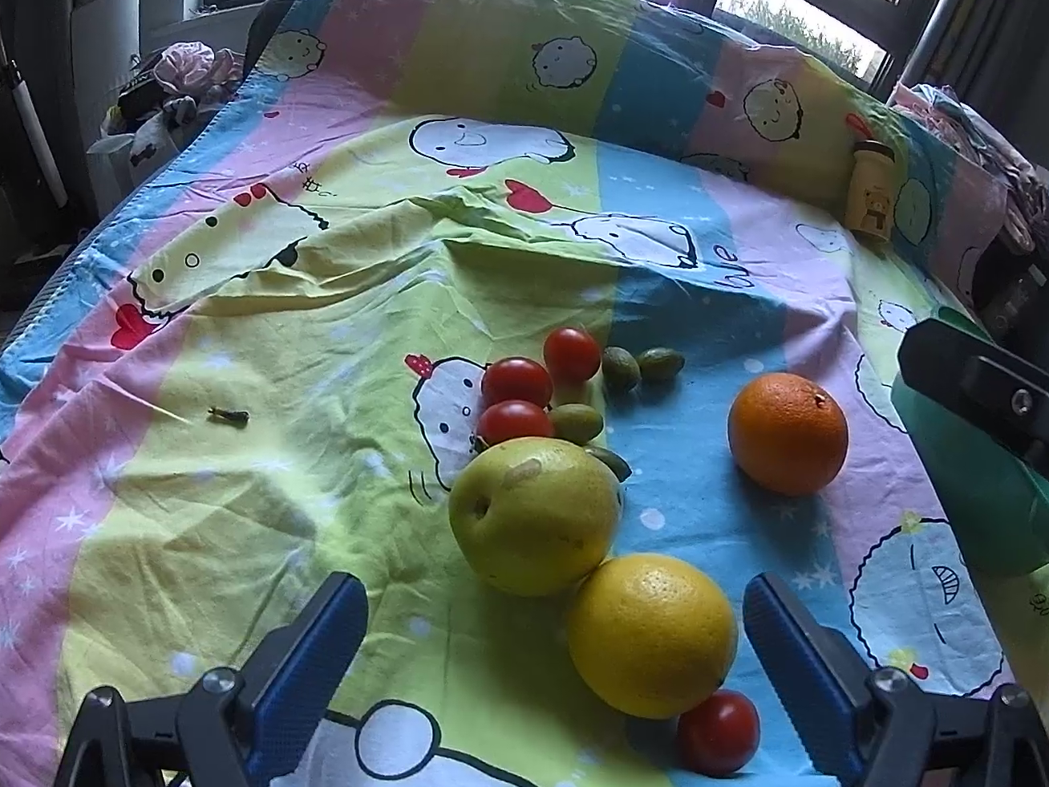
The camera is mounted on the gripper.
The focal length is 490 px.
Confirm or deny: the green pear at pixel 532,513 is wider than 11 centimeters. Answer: no
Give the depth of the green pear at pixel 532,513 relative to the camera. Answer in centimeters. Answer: 14.1
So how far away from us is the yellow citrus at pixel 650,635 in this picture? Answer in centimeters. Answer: 13.0
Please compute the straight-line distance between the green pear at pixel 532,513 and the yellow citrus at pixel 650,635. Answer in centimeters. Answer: 4.9
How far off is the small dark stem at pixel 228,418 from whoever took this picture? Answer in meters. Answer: 0.192
